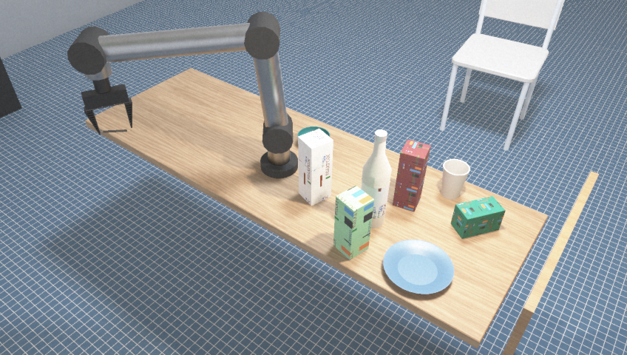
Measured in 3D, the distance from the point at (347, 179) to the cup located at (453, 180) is 0.33m.
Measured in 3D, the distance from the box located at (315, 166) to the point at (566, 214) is 1.62m.
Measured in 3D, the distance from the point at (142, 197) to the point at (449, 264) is 1.72m.
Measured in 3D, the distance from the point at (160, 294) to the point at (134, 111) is 0.75m.
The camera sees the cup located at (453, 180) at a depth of 1.45m.
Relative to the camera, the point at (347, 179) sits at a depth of 1.57m.
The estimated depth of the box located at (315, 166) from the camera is 1.39m.
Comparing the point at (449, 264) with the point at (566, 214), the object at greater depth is the point at (566, 214).
